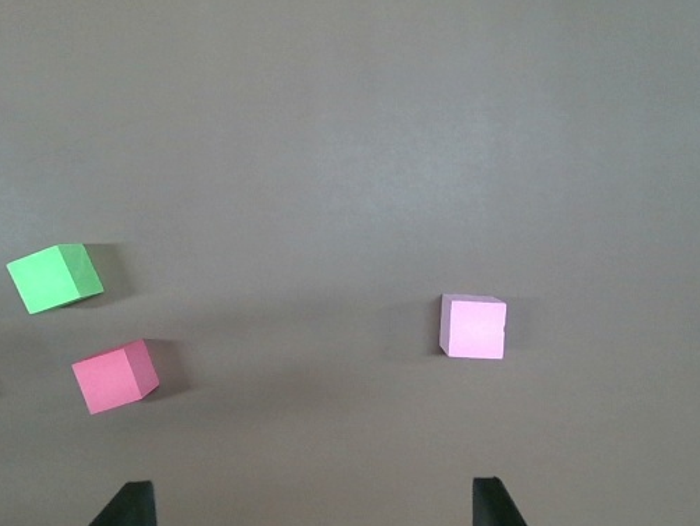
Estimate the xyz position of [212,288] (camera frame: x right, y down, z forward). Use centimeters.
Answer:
(-16.0, 3.0, 62.9)

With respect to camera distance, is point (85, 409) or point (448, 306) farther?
point (85, 409)

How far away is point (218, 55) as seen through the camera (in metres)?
0.61

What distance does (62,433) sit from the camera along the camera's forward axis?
642 mm

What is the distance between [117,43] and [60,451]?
0.48 metres

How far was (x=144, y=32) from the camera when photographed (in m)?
0.61

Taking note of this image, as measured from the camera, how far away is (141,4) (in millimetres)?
606

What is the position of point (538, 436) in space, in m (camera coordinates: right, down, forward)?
(0.230, 0.211, 0.645)

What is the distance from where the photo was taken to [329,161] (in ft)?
2.03

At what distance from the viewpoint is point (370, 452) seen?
0.65 m

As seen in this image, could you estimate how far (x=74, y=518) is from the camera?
0.65 metres

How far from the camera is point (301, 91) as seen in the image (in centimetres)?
61.3

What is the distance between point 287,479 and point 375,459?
11.0cm

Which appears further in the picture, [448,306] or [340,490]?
[340,490]

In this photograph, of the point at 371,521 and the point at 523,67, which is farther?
the point at 371,521

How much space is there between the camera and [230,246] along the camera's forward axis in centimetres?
62.6

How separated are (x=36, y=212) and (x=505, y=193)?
0.54m

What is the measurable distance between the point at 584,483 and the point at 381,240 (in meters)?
0.39

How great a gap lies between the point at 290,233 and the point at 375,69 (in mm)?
207

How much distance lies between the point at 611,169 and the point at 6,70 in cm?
69.3

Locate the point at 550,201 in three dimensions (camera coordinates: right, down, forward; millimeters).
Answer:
(231, -70, 624)
